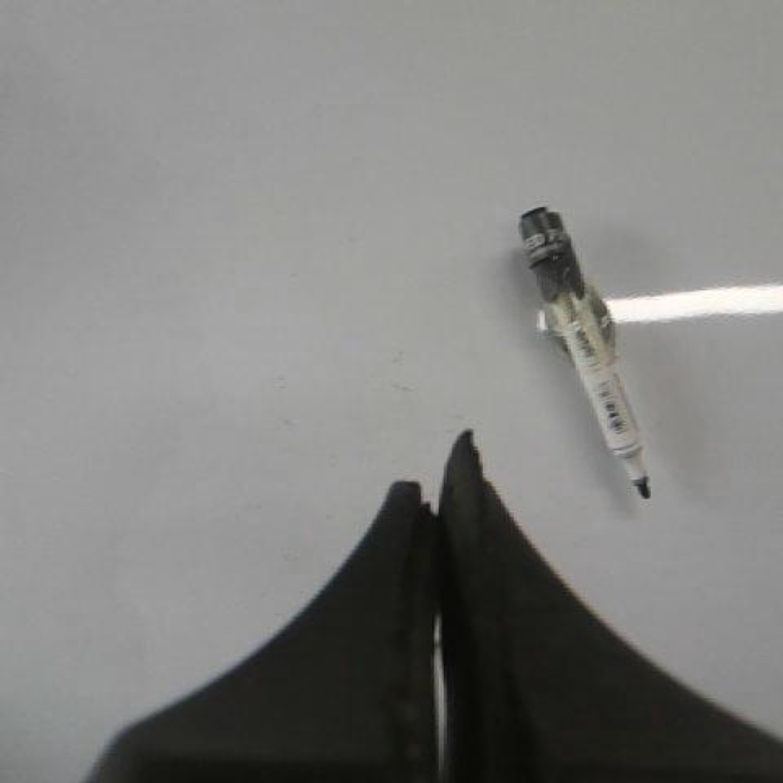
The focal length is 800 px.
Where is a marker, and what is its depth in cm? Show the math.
Pixel: (579, 318)
Endpoints: (525, 215), (642, 446)
Span in pixels = √((642 − 525)² + (446 − 215)²) = 259 px
Physical span ≈ 11.3 cm
Distance from the camera = focal length × physical span / span in pixels = 800 × 11.3 / 259 = 34.9 cm
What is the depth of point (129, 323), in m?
0.388
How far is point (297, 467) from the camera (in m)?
0.380
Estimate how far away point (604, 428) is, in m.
0.350
